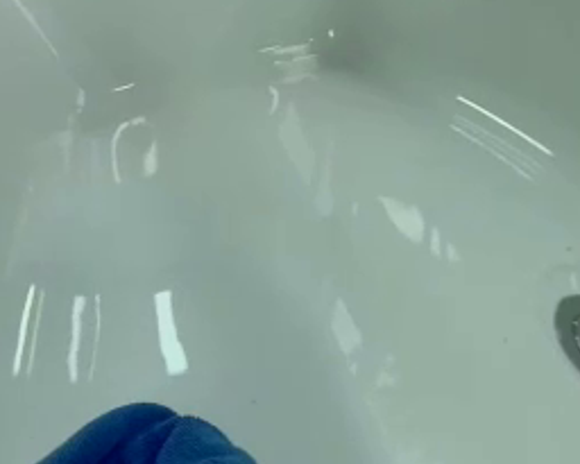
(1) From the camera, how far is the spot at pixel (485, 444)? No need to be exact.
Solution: Around 14 cm
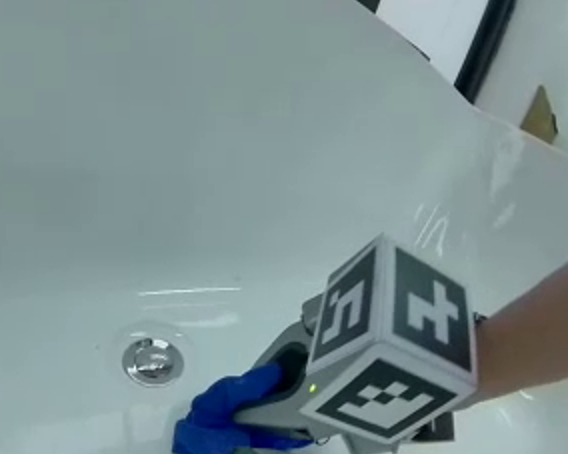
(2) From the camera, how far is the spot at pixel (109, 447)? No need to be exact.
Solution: Around 18 cm
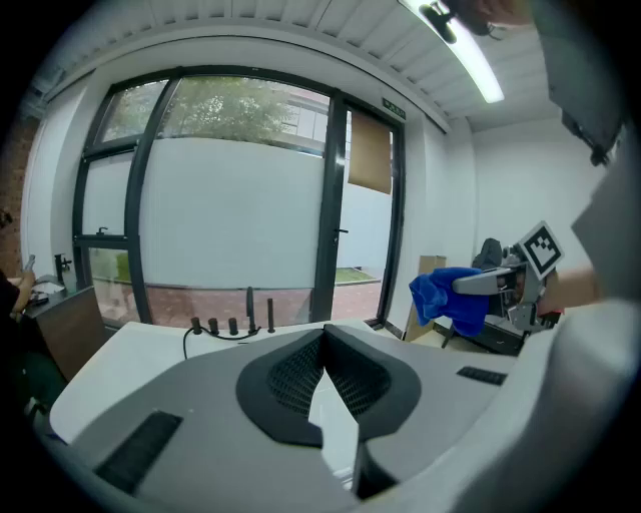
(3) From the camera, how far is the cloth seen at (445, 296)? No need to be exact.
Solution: Around 21 cm
